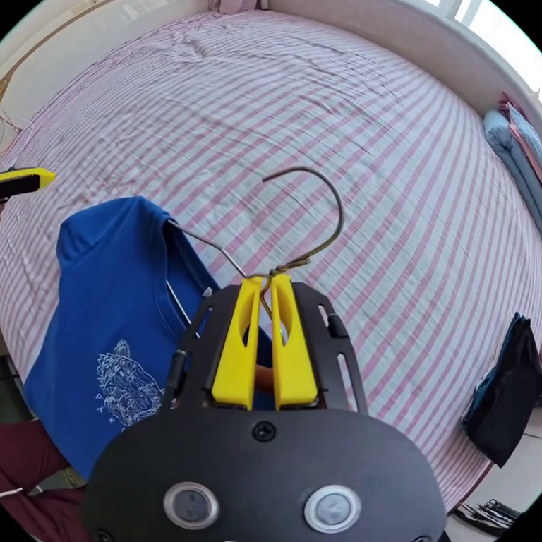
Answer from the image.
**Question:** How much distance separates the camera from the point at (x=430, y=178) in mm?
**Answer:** 391 mm.

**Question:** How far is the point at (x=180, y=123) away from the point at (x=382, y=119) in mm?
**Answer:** 562 mm.

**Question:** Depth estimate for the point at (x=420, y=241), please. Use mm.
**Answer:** 350 mm.

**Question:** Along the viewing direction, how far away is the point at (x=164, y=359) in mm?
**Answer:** 280 mm.

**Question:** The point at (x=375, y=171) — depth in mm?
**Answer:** 382 mm.

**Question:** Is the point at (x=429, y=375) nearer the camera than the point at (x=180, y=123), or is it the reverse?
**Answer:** The point at (x=429, y=375).

